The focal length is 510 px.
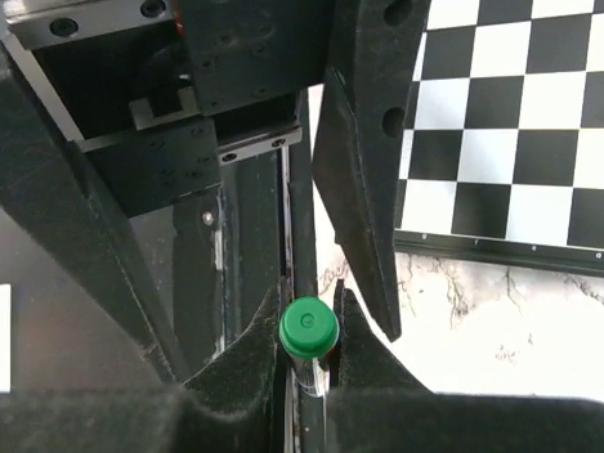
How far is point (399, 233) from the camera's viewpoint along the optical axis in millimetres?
348

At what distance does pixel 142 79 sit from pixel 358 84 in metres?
0.063

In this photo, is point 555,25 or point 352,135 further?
point 555,25

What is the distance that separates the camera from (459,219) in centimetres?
32.5

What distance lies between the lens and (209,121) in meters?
0.159

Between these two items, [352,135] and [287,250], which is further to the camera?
[287,250]

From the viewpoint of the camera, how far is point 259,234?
444 mm

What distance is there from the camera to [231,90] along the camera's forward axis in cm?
14.6

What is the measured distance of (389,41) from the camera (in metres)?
0.128

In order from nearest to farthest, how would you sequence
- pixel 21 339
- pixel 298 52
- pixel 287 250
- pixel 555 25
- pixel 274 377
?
1. pixel 274 377
2. pixel 298 52
3. pixel 555 25
4. pixel 287 250
5. pixel 21 339

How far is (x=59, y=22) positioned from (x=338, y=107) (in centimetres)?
7.5

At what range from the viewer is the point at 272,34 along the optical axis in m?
0.132

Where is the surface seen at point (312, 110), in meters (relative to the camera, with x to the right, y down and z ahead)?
(0.009, -0.098, 0.428)

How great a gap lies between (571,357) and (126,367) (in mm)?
407

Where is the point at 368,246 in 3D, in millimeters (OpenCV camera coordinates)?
(22, 7, 164)

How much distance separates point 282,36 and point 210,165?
60 mm

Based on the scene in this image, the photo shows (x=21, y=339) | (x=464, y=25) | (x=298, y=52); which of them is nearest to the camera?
(x=298, y=52)

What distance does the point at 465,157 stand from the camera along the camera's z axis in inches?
12.90

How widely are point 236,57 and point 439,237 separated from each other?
0.231m

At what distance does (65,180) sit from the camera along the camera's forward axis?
0.122 metres

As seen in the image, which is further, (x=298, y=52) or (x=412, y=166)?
(x=412, y=166)

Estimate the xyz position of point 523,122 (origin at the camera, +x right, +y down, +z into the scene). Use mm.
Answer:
(139, -65, 309)

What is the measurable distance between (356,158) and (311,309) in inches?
2.26
